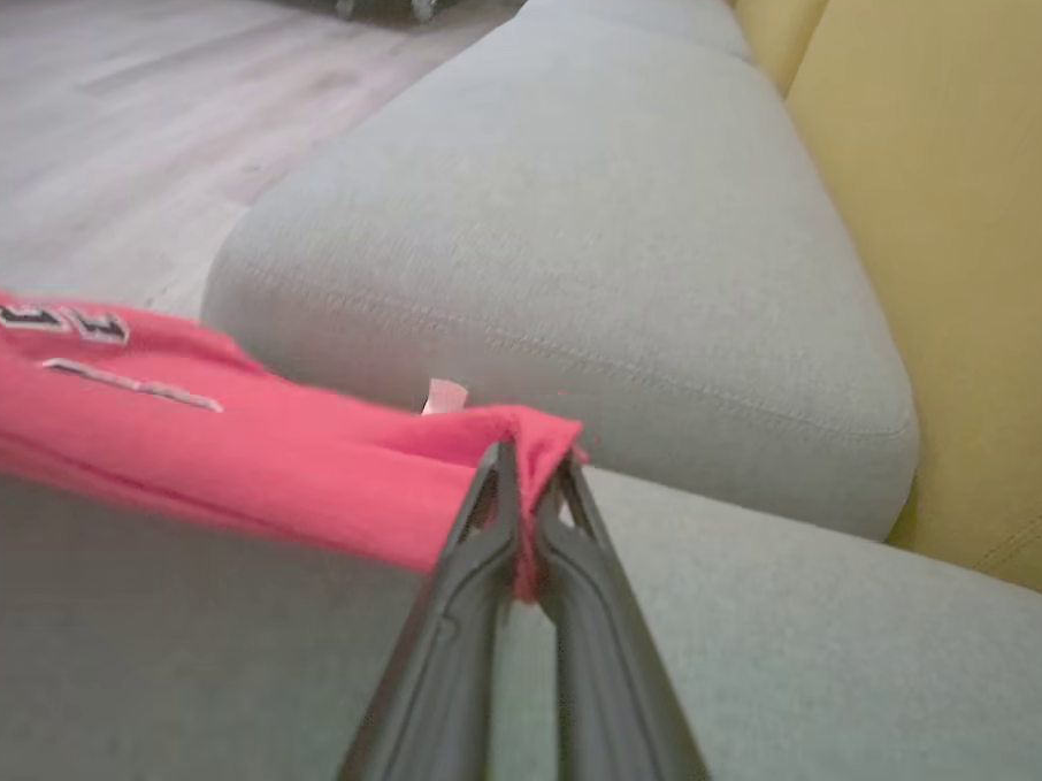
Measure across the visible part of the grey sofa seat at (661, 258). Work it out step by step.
Actual size ≈ 49.8 cm
Endpoints: (312, 160), (884, 322)
Apparent size = √((884 - 312)² + (322 - 160)²) = 594 px
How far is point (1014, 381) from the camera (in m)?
0.376
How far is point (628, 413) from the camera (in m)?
0.382
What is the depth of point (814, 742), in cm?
18.5
